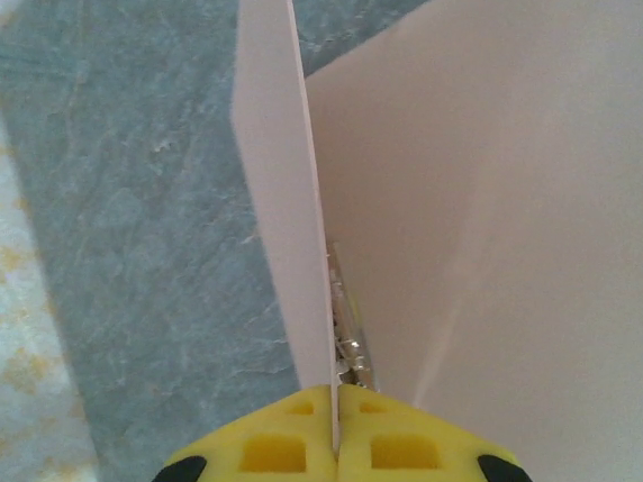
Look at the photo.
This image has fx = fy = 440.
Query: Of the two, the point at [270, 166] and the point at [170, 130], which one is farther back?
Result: point at [170, 130]
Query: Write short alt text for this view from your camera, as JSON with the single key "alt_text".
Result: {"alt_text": "Yellow gripper fingers pinching the edge of a pale, folder-like panel above a grey stone-patterned surface, with a shiny item partly visible behind it."}
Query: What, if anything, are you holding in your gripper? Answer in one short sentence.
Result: I am holding the edge of a thin, pale pinkish-white panel between my fingers.
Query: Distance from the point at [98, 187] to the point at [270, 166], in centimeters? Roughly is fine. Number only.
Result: 24
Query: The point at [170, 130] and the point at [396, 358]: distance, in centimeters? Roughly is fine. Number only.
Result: 26
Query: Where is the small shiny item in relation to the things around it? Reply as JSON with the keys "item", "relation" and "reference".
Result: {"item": "small shiny item", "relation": "between", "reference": "the two pale panels"}
